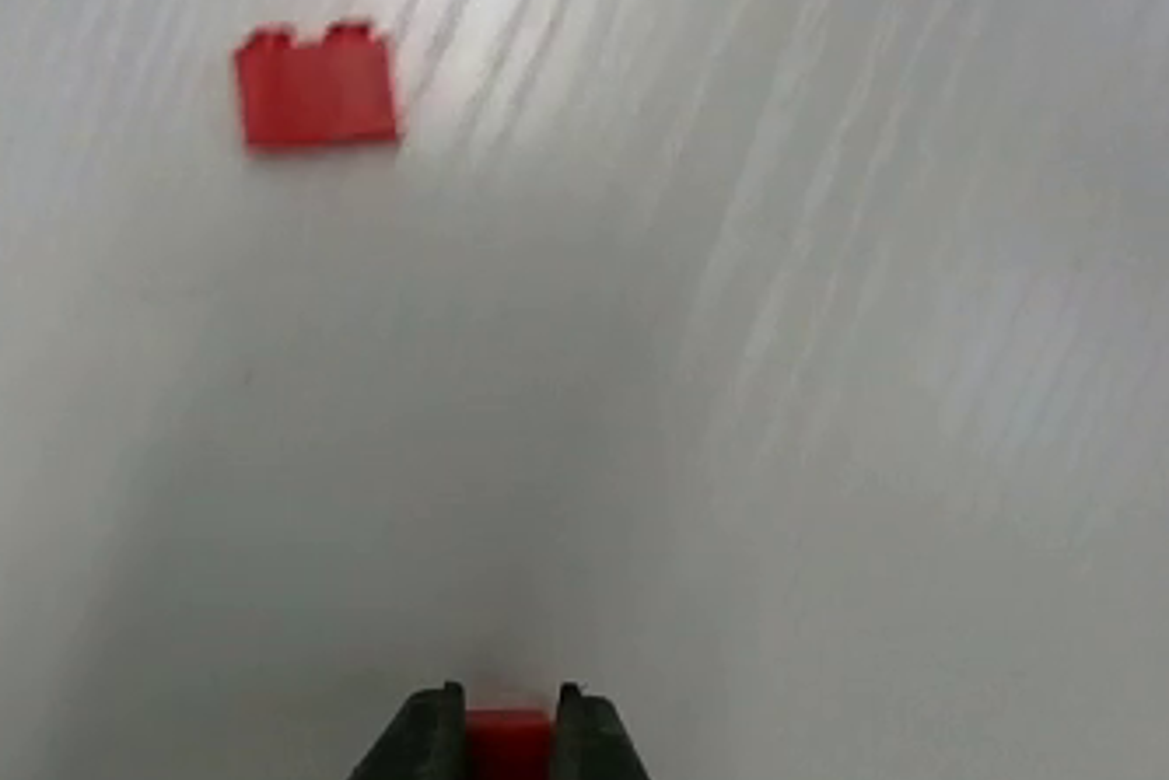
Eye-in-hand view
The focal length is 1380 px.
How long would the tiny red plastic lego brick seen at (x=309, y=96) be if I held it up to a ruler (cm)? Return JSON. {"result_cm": 1.5}
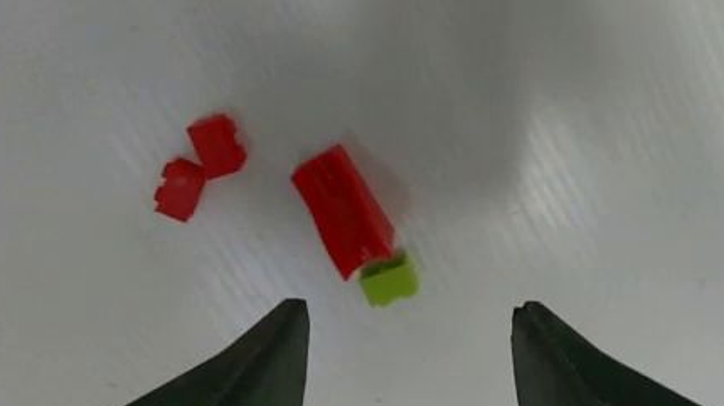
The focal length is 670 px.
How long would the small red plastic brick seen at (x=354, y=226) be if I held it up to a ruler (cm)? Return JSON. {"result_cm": 3.3}
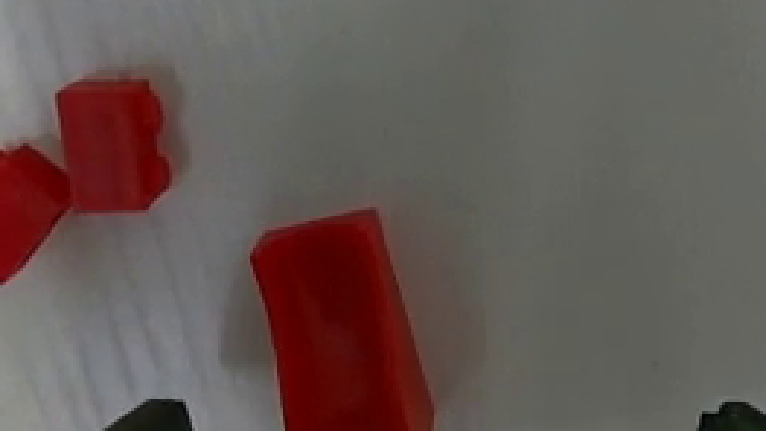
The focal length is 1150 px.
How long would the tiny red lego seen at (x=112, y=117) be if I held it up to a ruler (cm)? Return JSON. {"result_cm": 1.7}
